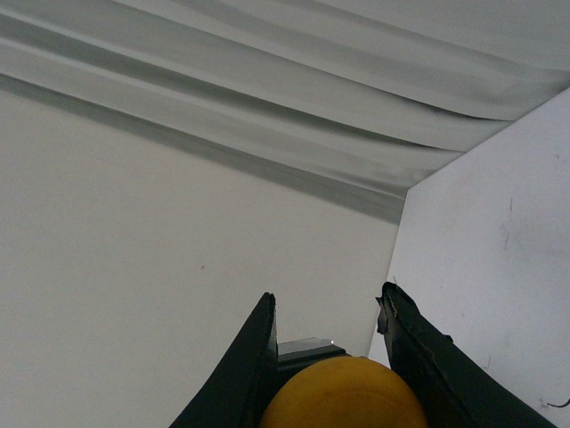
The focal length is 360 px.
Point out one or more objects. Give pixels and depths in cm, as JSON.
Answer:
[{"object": "yellow cap", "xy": [343, 394], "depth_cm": 6.9}]

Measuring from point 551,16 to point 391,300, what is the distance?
1.303 ft

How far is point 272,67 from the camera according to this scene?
50.5 cm

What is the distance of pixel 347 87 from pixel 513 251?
31.6cm

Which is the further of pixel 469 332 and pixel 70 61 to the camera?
pixel 70 61

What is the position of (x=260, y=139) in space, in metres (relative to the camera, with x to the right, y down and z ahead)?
(-0.054, -0.170, 0.767)

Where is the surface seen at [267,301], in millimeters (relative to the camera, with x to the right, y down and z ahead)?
(-5, 22, 92)

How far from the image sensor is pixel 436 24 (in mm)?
366

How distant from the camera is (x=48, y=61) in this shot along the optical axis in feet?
2.068

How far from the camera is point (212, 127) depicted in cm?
75.5

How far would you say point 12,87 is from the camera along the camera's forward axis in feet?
2.679

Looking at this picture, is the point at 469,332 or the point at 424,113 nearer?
the point at 469,332

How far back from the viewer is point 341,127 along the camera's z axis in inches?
25.28

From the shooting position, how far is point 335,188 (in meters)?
0.886

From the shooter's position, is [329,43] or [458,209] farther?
[458,209]

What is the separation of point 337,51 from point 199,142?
0.491 m

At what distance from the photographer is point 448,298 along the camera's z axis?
1.889 ft

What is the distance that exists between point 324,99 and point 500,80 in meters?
0.238
